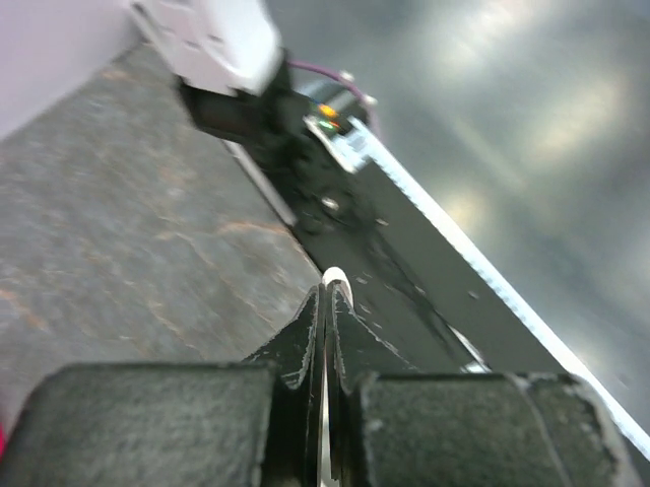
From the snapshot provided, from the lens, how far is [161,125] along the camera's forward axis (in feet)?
1.51

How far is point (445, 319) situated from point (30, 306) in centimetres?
42.6

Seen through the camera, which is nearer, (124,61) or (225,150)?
(225,150)

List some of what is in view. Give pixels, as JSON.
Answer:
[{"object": "thin white lace strand", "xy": [334, 274]}]

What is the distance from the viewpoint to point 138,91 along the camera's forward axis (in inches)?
18.90

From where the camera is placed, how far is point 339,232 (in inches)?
15.63

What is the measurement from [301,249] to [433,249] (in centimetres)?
12.9

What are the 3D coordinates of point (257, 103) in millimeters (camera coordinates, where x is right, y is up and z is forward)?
(-51, 99, 278)

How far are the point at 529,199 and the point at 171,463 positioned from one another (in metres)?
0.41

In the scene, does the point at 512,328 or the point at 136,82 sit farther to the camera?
the point at 136,82

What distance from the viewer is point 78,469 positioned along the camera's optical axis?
2.9cm

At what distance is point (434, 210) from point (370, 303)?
11.1 centimetres

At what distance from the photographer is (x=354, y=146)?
0.42 meters

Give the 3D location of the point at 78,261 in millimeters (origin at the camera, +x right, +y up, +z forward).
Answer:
(-273, -18, 426)

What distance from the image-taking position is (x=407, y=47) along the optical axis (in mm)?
448

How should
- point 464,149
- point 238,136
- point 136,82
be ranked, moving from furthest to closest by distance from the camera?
point 136,82 > point 464,149 > point 238,136

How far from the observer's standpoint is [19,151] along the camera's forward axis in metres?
0.48

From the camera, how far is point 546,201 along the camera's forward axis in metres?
0.38
